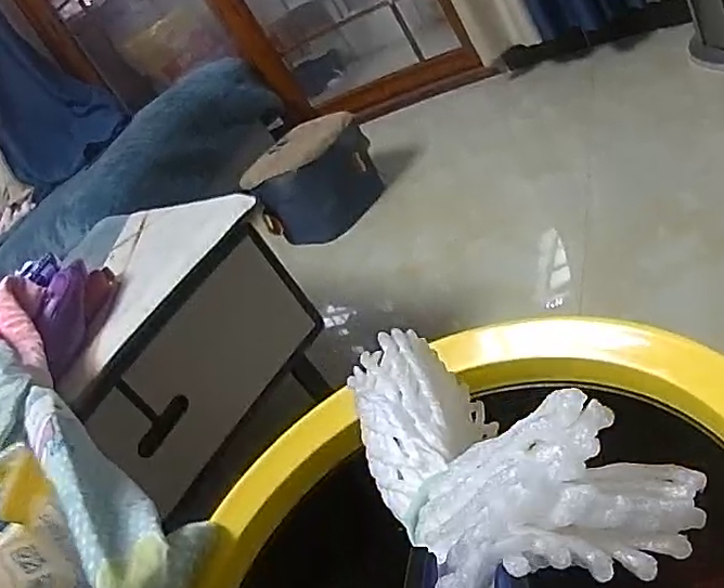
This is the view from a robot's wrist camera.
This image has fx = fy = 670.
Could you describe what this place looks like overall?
This looks like a lived-in room with a shiny tiled floor, glass-paned wooden doors and some blue furnishings. Colourful fabrics are gathered on the left, and a white netted item is held in the foreground.
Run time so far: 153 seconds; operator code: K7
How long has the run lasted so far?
The run has lasted 153 seconds so far.
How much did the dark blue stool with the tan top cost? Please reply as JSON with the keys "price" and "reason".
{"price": null, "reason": "The photo doesn't show what the stool cost, so I can't tell."}
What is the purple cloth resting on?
The purple cloth is resting on the white-topped table.
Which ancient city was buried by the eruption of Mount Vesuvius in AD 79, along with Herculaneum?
Pompeii was buried by that eruption along with Herculaneum.
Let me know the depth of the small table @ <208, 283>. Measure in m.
From the lens, the small table @ <208, 283> is about 0.93 m away.
